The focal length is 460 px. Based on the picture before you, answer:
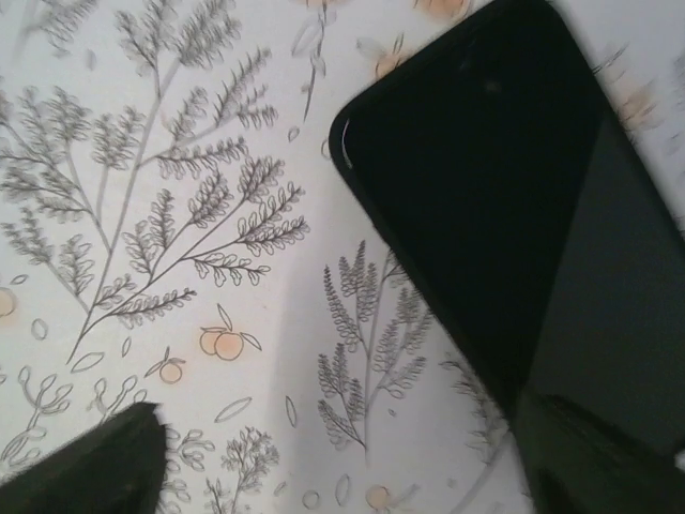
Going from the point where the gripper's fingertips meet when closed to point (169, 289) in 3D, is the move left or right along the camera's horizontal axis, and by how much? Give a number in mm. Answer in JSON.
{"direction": "left", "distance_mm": 55}

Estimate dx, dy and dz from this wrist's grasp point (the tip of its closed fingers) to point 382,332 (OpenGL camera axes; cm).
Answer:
(1.1, 1.1, -5.3)

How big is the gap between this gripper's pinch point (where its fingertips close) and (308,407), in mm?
58

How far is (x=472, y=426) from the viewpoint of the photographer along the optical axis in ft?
0.507

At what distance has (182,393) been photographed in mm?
146

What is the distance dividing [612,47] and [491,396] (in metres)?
0.115

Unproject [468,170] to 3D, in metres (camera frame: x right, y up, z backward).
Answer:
(0.038, 0.026, -0.140)

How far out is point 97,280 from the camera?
13.9cm

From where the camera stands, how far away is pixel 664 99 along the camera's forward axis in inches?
5.62

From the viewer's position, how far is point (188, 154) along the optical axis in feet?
0.445

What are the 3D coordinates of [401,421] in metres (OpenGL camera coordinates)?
(0.020, -0.055, -0.153)

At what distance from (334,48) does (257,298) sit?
78 millimetres

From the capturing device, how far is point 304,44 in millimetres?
133

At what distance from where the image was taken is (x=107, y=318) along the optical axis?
0.463 ft

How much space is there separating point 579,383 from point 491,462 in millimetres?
40

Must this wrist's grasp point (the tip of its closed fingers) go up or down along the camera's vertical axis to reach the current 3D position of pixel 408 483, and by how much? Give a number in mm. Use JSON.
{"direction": "down", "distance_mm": 43}

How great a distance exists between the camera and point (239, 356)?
14.6 centimetres

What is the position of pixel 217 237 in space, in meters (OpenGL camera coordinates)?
(-0.038, 0.006, -0.140)

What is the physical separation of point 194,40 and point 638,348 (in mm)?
168

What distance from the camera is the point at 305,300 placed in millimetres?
144

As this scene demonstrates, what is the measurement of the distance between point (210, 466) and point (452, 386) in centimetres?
8.4

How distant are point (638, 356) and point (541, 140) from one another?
0.255 ft
